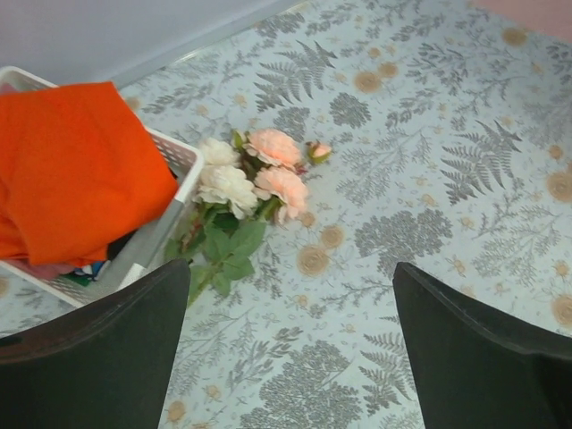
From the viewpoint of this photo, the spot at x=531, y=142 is 54 centimetres away.
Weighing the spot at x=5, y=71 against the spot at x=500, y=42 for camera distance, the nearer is the spot at x=5, y=71.
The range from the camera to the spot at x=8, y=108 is 44 centimetres.
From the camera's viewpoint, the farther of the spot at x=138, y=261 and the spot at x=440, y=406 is the spot at x=138, y=261.
